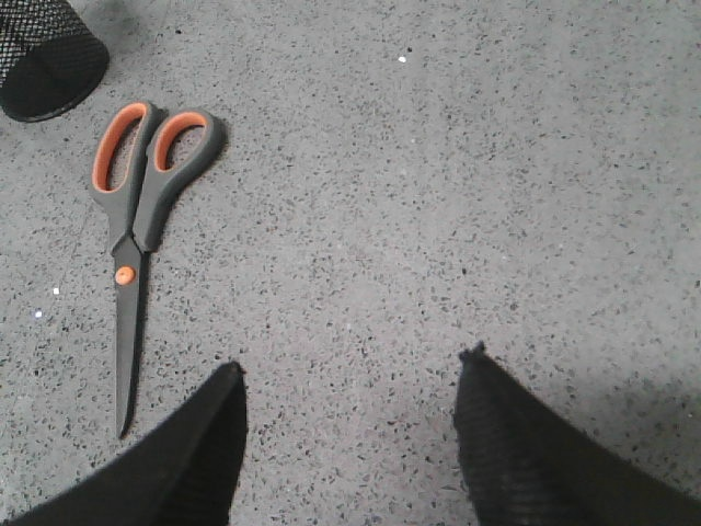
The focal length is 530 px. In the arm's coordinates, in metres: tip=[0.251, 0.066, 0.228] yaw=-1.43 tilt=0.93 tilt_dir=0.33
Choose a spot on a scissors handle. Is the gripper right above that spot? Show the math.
Scissors handle: pixel (164, 181)
Where the gripper would land: (429, 477)
Offset right in the image ~ -0.131 m
Offset up in the image ~ 0.161 m
Image right, in the arm's axes = (cos(yaw), sin(yaw)) = (cos(-1.43), sin(-1.43)) = (0.140, -0.990)
Image up, in the arm's axes = (-sin(yaw), cos(yaw)) = (0.990, 0.140)
Move = offset right * image right + offset up * image up = -0.131 * (0.140, -0.990) + 0.161 * (0.990, 0.140) = (0.141, 0.152) m
Goal = tip + move = (0.251, 0.066) + (0.141, 0.152) = (0.392, 0.218) m
Distance to move = sqrt(0.141**2 + 0.152**2) = 0.207 m
Lined up (within 0.02 m)? 0.207 >= 0.02, so no
